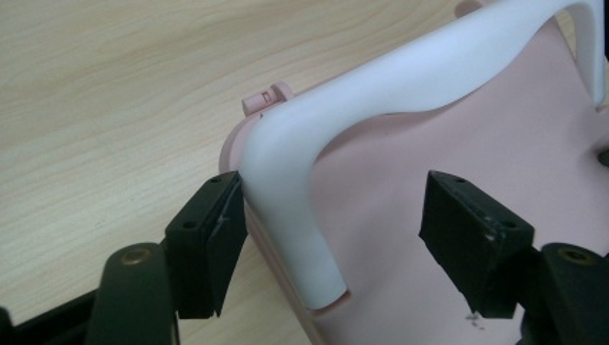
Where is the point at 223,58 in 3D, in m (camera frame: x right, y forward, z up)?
(-0.072, 0.274, 0.101)

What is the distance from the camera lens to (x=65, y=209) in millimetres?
230

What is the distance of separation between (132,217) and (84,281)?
0.182 ft

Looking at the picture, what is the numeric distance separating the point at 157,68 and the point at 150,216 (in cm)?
12.2

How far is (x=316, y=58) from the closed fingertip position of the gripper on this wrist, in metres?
0.22

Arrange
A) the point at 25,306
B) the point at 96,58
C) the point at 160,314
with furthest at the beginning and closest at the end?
the point at 96,58
the point at 25,306
the point at 160,314

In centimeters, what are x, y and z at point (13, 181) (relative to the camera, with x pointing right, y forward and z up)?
(-21.0, 22.3, -0.6)

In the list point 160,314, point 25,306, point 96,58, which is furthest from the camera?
point 96,58

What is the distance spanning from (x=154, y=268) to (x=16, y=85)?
0.862 ft

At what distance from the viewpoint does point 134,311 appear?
0.05m

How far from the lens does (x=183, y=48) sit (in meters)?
0.27

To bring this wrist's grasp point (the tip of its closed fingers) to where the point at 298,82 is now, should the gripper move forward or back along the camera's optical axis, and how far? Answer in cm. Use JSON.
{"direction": "forward", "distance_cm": 17.7}

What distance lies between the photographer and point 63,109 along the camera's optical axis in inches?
9.31

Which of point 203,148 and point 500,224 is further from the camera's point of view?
point 203,148

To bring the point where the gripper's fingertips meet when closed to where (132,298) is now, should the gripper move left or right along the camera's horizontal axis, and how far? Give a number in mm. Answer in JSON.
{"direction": "left", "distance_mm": 40}

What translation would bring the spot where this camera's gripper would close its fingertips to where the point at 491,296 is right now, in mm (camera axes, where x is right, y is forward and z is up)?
(32, -44, -20)

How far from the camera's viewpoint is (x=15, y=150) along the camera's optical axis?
8.86 inches

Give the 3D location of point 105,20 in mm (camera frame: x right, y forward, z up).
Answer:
(-162, 251, 124)

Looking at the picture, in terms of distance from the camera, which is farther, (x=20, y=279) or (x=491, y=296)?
(x=20, y=279)

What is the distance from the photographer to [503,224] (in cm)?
6.8

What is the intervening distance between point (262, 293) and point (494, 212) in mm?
227

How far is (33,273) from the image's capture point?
22.1 cm

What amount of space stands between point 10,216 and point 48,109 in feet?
0.27

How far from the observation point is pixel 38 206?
225mm

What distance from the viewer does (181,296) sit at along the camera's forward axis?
0.07 m

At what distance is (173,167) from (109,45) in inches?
4.37

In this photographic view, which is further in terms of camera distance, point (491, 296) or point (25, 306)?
point (25, 306)
